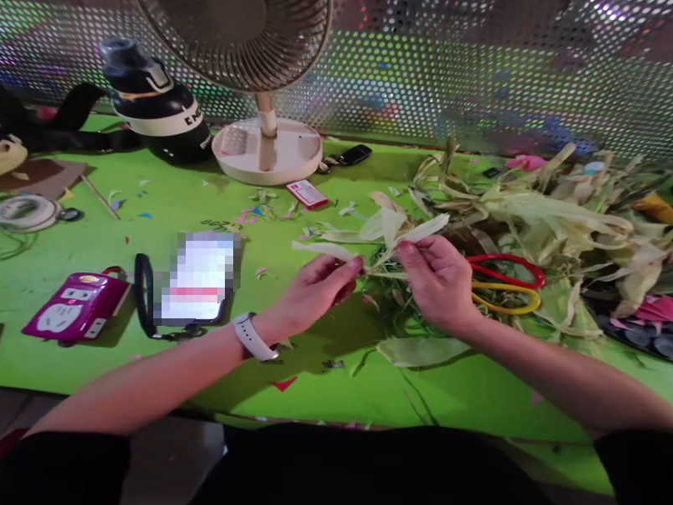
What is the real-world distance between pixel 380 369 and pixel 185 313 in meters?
0.251

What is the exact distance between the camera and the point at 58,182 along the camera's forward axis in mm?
411

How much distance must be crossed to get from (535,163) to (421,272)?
0.468 m

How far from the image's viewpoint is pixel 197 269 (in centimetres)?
36.1

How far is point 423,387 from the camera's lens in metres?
0.290

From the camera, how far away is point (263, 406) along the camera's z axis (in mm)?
268

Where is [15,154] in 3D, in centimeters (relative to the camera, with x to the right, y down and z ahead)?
(-50.3, -20.4, 39.2)

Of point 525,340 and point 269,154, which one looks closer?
point 525,340

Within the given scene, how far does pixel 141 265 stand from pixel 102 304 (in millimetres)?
78

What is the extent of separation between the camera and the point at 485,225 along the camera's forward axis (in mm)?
416

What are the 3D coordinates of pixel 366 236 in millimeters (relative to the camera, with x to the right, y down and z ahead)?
(43, -32, 394)

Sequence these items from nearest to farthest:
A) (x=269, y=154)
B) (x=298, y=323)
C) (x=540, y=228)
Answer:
1. (x=298, y=323)
2. (x=540, y=228)
3. (x=269, y=154)

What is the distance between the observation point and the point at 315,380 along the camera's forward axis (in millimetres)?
287

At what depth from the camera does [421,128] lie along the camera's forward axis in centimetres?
52.3

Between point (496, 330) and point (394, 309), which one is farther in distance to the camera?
point (394, 309)

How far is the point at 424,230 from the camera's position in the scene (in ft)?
0.886

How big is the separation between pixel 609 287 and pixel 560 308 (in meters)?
0.103

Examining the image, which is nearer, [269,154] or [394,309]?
[394,309]

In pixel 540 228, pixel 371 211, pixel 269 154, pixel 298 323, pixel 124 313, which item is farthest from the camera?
pixel 269 154

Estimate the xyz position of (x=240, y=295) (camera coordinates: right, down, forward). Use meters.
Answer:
(-0.129, 0.077, 0.339)

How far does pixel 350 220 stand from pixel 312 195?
8.0cm

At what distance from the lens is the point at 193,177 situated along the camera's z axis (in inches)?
17.58

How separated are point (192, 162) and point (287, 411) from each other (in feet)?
1.663
